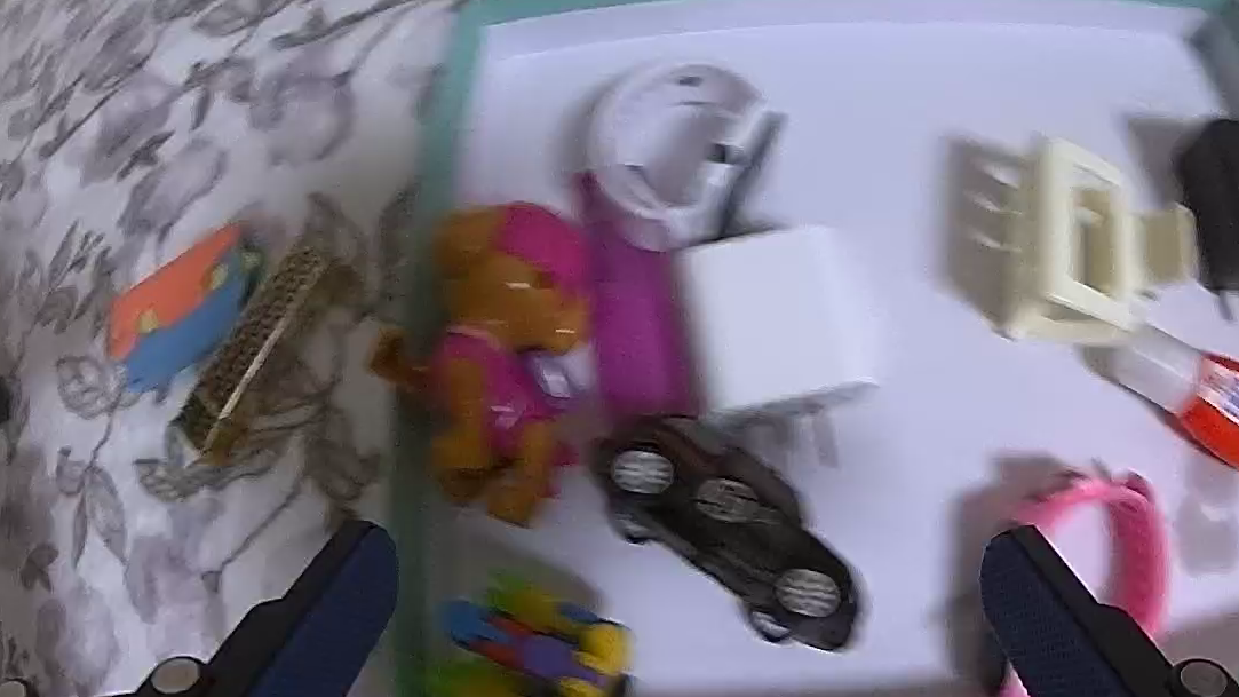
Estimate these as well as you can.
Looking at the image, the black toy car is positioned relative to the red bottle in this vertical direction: down.
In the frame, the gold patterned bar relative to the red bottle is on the left.
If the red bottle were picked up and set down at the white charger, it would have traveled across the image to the left.
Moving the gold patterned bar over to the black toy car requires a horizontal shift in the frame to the right.
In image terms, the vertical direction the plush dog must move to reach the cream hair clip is up.
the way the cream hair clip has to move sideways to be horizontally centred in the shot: left.
